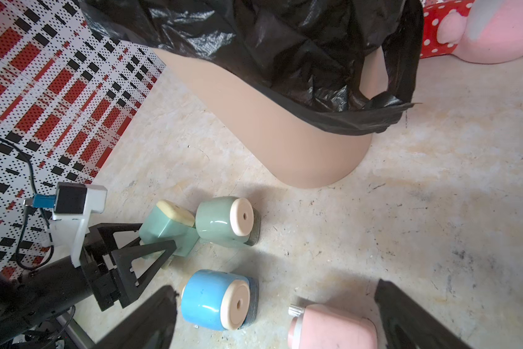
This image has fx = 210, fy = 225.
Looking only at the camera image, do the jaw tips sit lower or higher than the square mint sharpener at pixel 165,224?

lower

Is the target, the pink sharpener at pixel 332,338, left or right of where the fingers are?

right

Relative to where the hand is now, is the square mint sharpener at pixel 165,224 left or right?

left

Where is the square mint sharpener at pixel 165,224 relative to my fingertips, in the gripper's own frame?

16.9 cm left, 10.7 cm down, 19.4 cm forward

